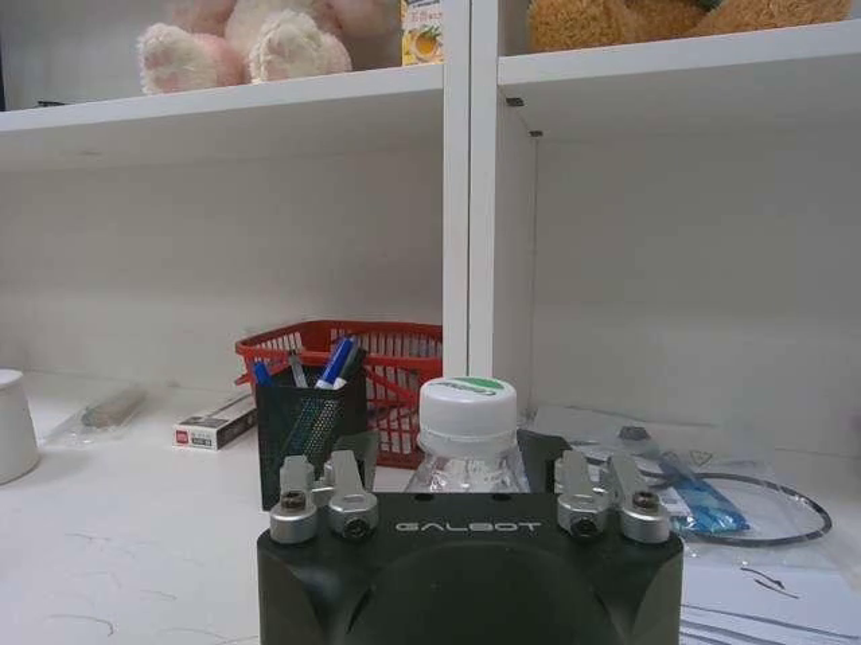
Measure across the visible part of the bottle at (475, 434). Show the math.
Physical size ≈ 3.2 cm
Endpoints: (419, 434), (515, 434)
Size in pixels = 515 - 419 = 96 px
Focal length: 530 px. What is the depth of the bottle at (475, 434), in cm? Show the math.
Distance from the camera = focal length · physical size / size in pixels = 530 · 3.2 / 96 = 17.7 cm
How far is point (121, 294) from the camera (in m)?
0.804
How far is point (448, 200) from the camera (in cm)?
38.1
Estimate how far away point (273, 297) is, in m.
0.719
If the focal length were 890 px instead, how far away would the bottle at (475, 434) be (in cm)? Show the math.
Distance from the camera = focal length · physical size / size in pixels = 890 · 3.2 / 96 = 29.7 cm
